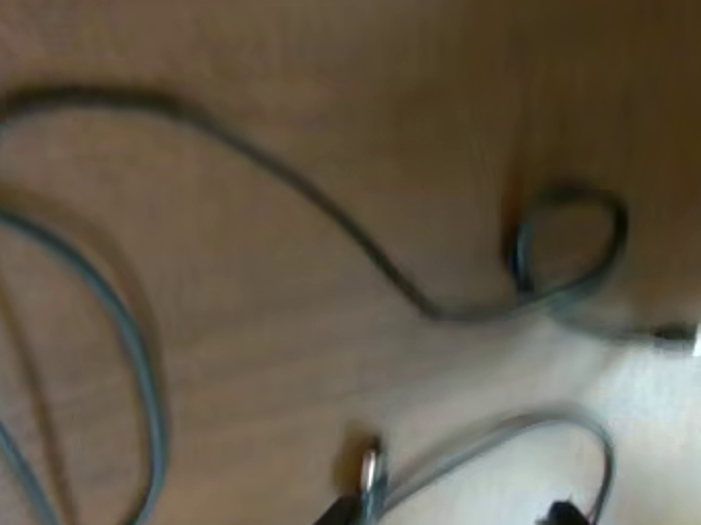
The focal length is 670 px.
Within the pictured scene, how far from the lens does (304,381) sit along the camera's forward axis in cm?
22.9

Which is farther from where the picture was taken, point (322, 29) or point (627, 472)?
point (627, 472)

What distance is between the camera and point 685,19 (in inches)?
8.19

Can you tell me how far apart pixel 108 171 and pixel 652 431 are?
0.840ft

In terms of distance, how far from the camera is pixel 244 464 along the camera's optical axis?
236 mm

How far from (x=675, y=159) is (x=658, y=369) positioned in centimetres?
10.1

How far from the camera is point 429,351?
0.782ft

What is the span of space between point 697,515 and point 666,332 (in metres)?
0.149

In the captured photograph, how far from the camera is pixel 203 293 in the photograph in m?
0.205

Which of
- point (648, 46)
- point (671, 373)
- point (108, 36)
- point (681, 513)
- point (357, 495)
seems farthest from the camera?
point (681, 513)

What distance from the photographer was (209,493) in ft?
0.780

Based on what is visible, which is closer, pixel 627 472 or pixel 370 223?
pixel 370 223

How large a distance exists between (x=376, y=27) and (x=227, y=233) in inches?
2.77

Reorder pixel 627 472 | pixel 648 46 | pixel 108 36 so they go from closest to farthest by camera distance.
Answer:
pixel 108 36 → pixel 648 46 → pixel 627 472

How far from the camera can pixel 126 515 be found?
232 mm

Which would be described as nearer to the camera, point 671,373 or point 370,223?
point 370,223

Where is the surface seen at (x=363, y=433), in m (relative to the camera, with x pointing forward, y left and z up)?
(0.246, -0.006, -0.063)

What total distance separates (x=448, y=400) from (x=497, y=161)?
0.094 metres

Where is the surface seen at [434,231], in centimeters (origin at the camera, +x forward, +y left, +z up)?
(21.8, -2.8, 1.0)

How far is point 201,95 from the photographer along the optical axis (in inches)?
7.14

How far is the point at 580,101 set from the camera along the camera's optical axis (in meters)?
0.211

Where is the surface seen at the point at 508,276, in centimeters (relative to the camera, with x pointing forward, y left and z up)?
(23.4, -5.7, -0.5)

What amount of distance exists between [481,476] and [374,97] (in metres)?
0.167
